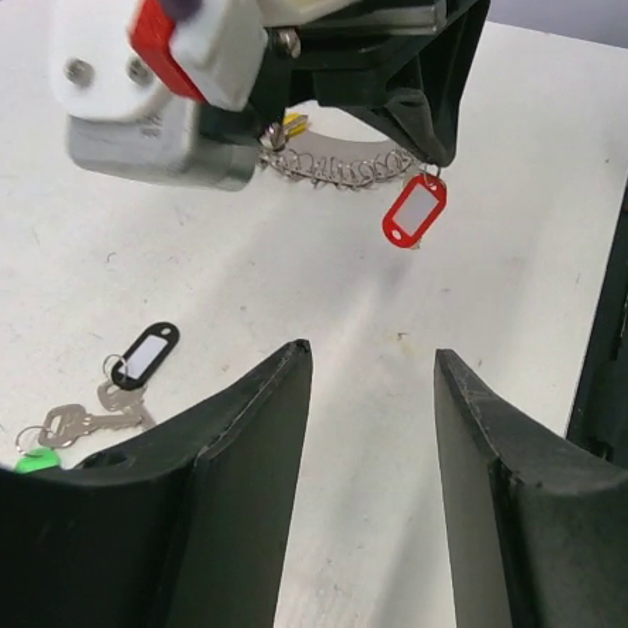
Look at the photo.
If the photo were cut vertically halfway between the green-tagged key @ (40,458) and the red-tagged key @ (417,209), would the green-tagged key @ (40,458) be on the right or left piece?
Left
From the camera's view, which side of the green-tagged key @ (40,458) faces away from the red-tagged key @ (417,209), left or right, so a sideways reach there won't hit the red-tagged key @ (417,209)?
Left
